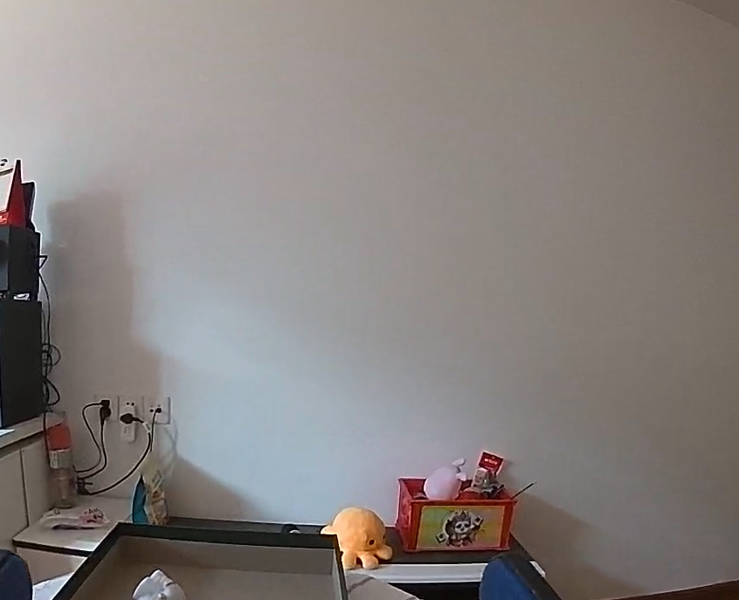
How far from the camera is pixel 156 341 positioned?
5.109ft

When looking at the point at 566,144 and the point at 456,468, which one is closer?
the point at 456,468

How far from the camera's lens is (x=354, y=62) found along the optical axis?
1723 millimetres

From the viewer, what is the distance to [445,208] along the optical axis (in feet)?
5.607

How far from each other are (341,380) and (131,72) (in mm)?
1271

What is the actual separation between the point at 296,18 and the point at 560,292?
1276 millimetres

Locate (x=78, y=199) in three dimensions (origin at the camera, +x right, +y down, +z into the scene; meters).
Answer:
(-0.926, -0.366, 1.567)

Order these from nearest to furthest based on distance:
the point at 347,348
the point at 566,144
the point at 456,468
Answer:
the point at 456,468 < the point at 347,348 < the point at 566,144

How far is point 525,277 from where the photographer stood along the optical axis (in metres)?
1.723

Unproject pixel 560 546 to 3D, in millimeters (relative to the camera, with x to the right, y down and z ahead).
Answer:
(709, 810, 1670)

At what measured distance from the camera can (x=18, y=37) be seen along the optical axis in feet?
5.233

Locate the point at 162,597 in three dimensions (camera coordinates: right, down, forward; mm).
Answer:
(-188, 279, 423)

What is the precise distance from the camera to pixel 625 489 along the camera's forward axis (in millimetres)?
1716

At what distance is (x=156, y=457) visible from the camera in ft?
4.979

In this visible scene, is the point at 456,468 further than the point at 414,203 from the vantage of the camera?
No

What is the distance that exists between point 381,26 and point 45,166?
1.253 meters

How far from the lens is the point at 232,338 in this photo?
1.587 metres

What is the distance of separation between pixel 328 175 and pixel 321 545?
1.273 m

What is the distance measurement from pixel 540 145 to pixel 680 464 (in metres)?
1.256

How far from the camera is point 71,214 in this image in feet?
5.117

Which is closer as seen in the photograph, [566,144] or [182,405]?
[182,405]

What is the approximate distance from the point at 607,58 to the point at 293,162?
1.346 meters

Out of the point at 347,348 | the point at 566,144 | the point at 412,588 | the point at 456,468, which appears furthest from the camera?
the point at 566,144
